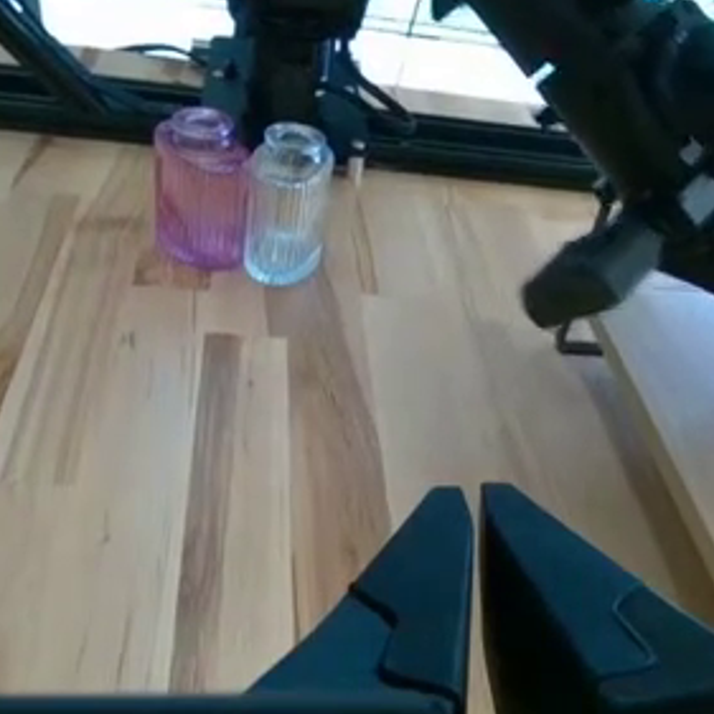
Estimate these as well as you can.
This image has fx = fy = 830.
> How much length does the pink vase at 202,158 have in m? Number only.
0.091
> What's the grasp width for the pink vase at 202,158 in m? Number only.
0.054
> i need the depth for the pink vase at 202,158
In m, please. Number only.
0.462
